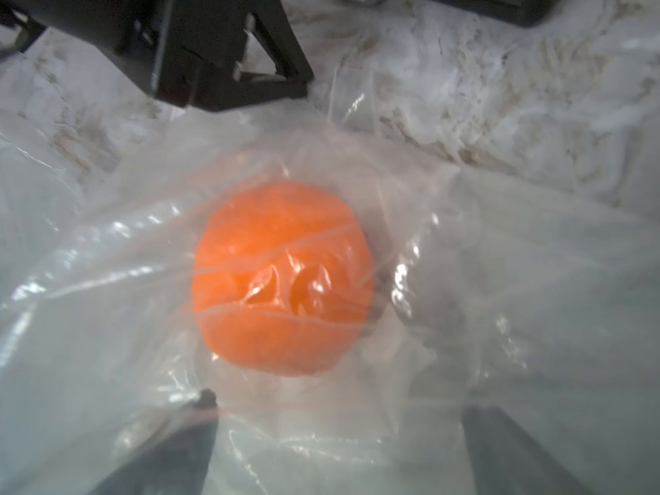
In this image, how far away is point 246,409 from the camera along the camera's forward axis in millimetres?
161

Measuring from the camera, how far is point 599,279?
4.81 inches

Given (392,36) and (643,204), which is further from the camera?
(392,36)

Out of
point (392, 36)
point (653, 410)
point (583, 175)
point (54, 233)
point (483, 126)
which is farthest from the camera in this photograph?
point (54, 233)

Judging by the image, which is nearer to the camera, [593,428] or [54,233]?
[593,428]

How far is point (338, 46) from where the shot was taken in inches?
7.77

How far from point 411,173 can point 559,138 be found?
3.00 inches

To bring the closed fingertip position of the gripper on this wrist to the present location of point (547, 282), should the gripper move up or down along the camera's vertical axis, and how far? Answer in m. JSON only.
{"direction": "up", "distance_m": 0.035}

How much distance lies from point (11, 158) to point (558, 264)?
1.568 feet

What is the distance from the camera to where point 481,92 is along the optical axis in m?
0.158

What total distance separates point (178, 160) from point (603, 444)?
29.2 cm

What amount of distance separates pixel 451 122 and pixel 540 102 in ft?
0.152

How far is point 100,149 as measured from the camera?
25.5 centimetres

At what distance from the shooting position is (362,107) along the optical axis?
0.181 m

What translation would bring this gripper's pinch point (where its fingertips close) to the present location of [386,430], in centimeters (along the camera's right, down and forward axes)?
(2.4, 3.4, 4.1)

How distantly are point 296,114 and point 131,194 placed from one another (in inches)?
5.81

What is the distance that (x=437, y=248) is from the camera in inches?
5.78

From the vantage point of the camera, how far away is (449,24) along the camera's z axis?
174mm

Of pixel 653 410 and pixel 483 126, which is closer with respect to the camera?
pixel 653 410

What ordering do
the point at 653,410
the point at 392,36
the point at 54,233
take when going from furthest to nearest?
the point at 54,233
the point at 392,36
the point at 653,410

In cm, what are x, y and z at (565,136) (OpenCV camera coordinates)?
(12.3, -5.4, 13.9)

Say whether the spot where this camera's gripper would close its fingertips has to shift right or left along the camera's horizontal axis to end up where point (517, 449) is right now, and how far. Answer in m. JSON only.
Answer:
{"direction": "right", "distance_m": 0.042}

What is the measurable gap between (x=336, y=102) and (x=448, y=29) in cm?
8.2

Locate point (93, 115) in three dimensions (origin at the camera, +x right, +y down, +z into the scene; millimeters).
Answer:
(-223, -117, 270)

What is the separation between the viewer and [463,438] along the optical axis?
126 mm

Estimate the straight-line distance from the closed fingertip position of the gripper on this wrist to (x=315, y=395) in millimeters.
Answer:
61

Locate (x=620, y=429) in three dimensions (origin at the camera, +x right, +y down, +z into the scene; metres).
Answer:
(0.119, 0.069, 0.109)
